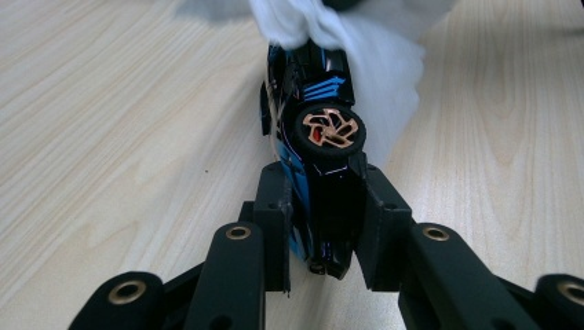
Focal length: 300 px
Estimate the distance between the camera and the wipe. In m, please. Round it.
0.10 meters

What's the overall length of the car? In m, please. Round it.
0.07 meters

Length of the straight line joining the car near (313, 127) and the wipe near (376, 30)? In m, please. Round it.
0.04 meters

